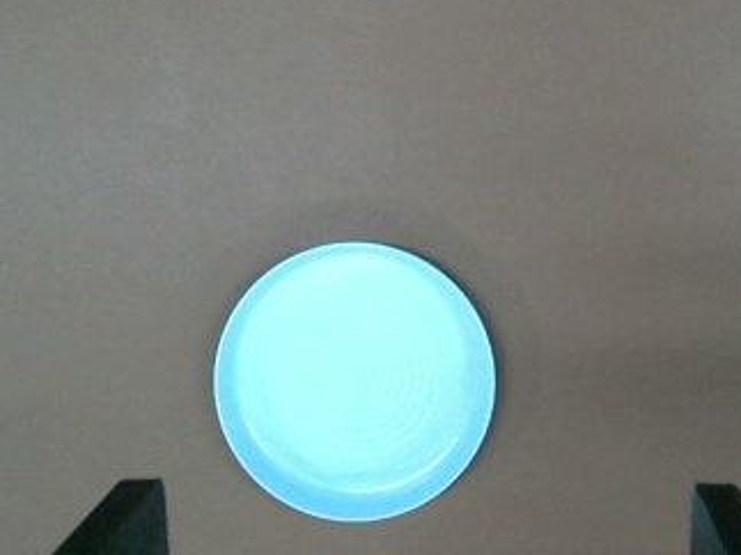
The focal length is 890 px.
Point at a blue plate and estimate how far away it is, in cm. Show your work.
Position in the image: (356, 377)
Edge pixels: (214, 382), (496, 382)
Span in pixels = 496 - 214 = 282 px
Physical span ≈ 18.8 cm
Depth = focal length · physical span / span in pixels = 890 · 18.8 / 282 = 59.3 cm
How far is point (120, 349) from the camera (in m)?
0.606
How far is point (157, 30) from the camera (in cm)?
60.5
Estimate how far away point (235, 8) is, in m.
0.606
